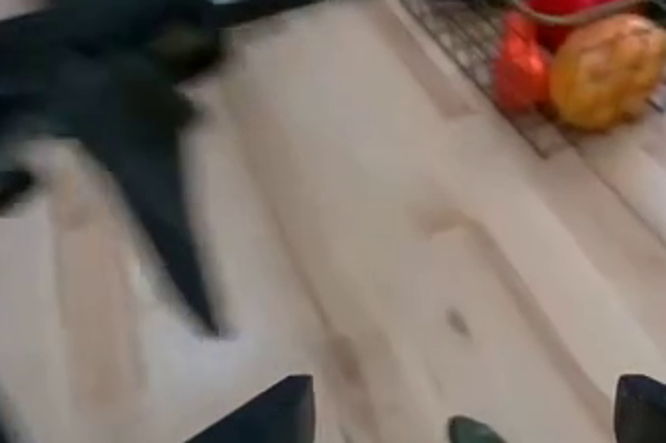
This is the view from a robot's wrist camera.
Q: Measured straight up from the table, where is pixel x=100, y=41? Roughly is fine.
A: Its height is 22 cm.
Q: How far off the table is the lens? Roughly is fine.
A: The camera is at 31 cm.
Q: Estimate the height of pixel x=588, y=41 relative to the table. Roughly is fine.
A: It's 6 cm up.
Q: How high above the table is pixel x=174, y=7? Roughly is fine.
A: It's 22 cm up.
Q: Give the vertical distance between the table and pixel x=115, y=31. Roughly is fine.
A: It's 22 cm up.
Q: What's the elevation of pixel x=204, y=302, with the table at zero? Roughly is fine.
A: Its height is 16 cm.
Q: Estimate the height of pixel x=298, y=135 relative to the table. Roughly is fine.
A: It's 0 cm up.
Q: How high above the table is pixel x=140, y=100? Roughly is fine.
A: It's 20 cm up.
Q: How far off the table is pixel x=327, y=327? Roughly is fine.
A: Its height is 0 cm.
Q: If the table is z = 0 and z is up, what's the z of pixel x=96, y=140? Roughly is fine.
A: Its height is 20 cm.
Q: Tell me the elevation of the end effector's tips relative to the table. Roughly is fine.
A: The tips are 21 cm up.
